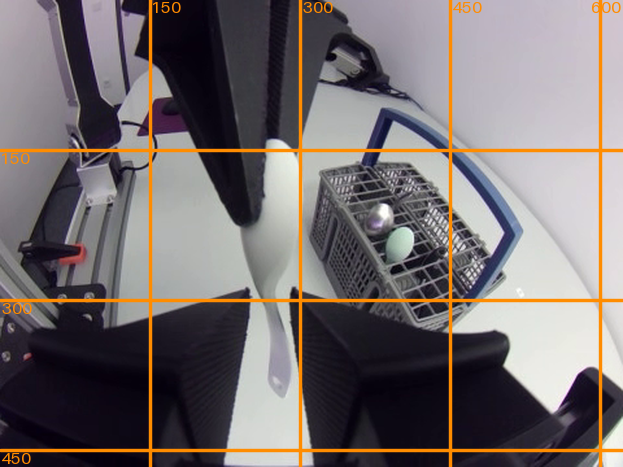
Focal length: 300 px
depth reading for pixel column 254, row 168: 71 millimeters
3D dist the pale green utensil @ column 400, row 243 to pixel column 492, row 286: 125 millimeters
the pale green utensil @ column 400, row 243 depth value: 252 millimeters
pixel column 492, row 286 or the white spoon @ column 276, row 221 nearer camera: The white spoon @ column 276, row 221
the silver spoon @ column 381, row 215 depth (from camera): 279 millimeters
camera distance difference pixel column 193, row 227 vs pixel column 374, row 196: 78 millimeters
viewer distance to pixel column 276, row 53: 76 millimeters
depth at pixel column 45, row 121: 1315 millimeters
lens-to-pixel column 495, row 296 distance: 412 millimeters
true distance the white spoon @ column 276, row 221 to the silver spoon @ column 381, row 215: 216 millimeters
